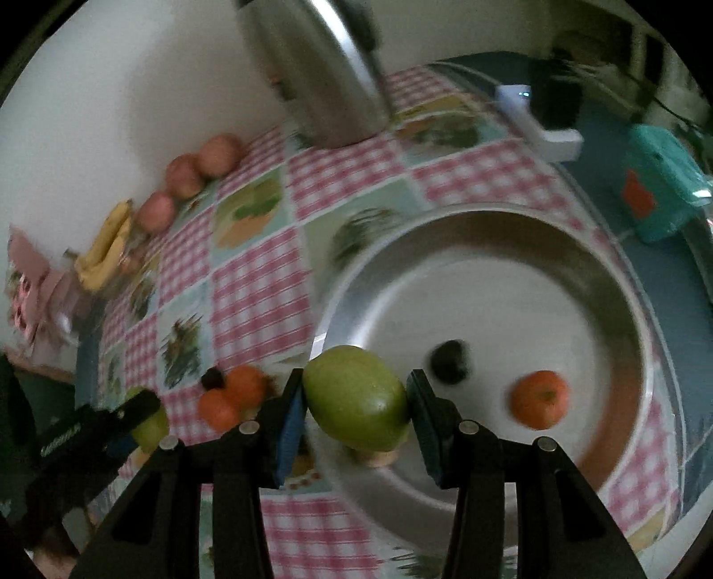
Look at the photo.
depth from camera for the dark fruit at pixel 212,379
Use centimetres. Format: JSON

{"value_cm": 21.9}

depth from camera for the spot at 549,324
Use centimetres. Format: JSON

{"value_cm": 15.5}

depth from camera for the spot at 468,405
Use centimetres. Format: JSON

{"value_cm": 16.1}

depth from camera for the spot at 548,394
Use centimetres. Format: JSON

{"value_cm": 11.8}

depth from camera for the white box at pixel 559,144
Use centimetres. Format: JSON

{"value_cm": 16.7}

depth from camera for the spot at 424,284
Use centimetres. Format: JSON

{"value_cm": 19.6}

